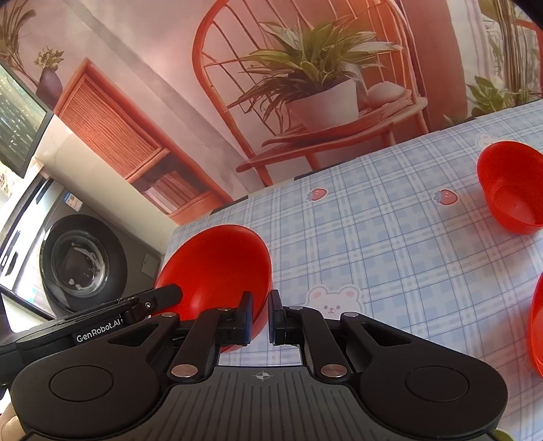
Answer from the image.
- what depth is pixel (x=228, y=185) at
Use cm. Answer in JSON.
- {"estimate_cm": 65.3}
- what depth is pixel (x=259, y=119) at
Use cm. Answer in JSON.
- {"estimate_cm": 49.2}
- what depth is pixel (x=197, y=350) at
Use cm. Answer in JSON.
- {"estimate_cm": 6.6}
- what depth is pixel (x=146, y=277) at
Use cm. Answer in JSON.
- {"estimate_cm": 136.2}
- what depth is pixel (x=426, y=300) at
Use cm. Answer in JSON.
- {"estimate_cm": 20.8}
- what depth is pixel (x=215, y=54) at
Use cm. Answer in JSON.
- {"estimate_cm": 36.8}
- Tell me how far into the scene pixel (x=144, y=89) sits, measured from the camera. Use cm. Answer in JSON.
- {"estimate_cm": 41.9}
